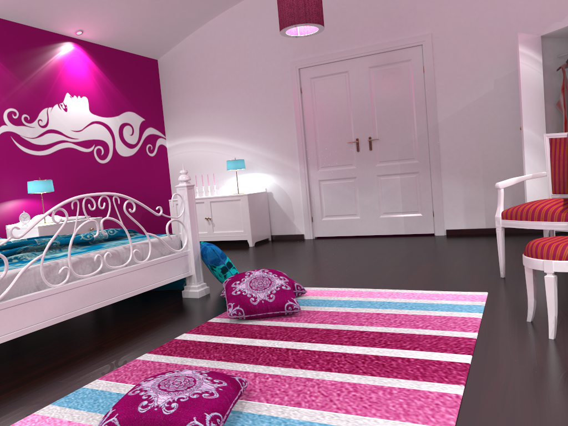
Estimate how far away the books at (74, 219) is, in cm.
490.1
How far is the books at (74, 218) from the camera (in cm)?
489.5
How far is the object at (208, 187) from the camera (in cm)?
619.4
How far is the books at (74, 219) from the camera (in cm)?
487.6
